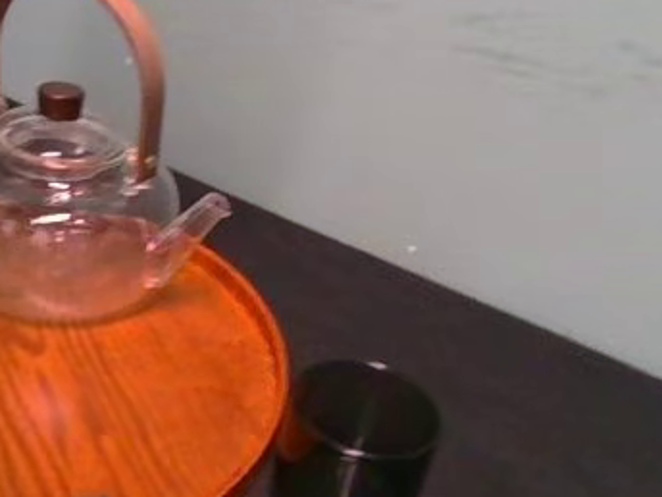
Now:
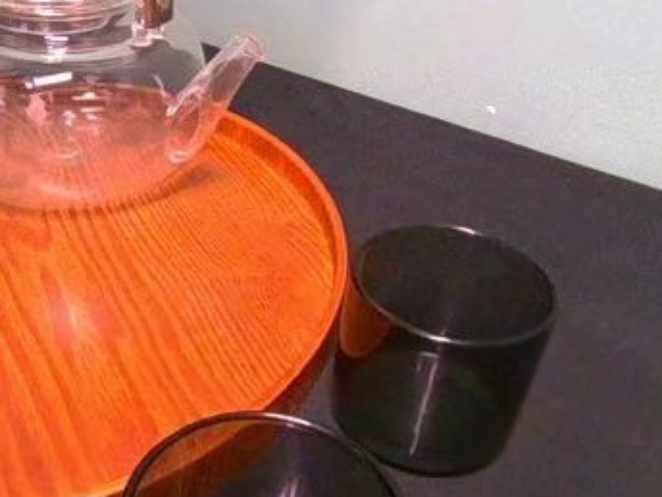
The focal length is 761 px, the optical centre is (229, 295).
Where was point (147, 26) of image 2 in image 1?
[136, 180]
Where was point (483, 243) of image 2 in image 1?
[389, 377]
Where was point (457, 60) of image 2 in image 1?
[383, 206]
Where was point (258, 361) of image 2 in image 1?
[215, 460]
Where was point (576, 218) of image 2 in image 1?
[471, 347]
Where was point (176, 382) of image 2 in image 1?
[149, 475]
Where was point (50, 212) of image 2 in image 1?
[44, 323]
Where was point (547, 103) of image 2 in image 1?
[454, 247]
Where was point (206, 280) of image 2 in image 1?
[173, 388]
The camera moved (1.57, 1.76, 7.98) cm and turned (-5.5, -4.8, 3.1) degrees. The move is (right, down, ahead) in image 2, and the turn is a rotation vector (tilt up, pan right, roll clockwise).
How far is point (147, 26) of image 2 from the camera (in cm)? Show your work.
Same point in image 1: (136, 180)
Lens distortion: small
Corrected for the turn = (136, 180) rotated by (5.5, 4.8, -3.1) degrees = (191, 109)
Shift in y = 109 - 26 = 83 px
Pixels from centre = 109 - 295 = -186 px
Depth = (focal length · move down - pixels from centre · move ahead) / shift = (761 · 1.76 - (-186) · 7.98) / 83 = (1339.36 - (-1484.28)) / 83 = 2823.64 / 83 = 34.0 cm
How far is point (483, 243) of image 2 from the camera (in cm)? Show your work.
Same point in image 1: (389, 377)
Lens distortion: small
Corrected for the turn = (389, 377) rotated by (5.5, 4.8, -3.1) degrees = (458, 294)
Shift in y = 294 - 243 = 51 px
Pixels from centre = 294 - 295 = -1 px
Depth = (focal length · move down - pixels from centre · move ahead) / shift = (761 · 1.76 - (-1) · 7.98) / 51 = (1339.36 - (-7.98)) / 51 = 1347.34 / 51 = 26.4 cm
